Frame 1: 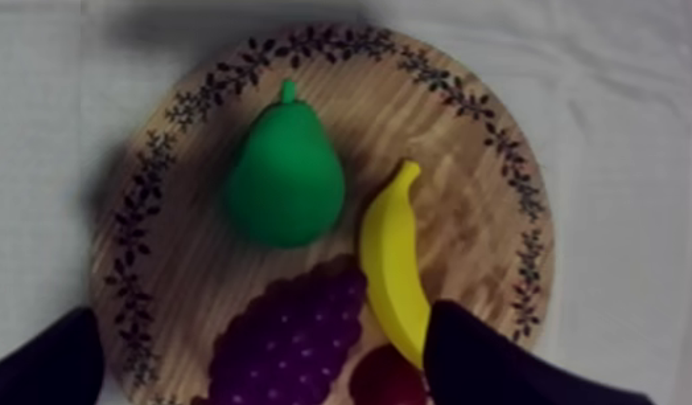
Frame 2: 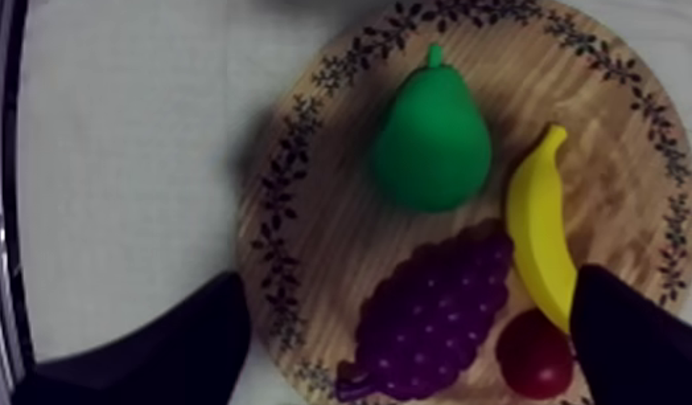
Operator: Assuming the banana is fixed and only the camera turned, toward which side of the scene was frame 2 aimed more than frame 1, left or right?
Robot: left
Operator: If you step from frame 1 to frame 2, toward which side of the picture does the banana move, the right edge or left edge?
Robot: right edge
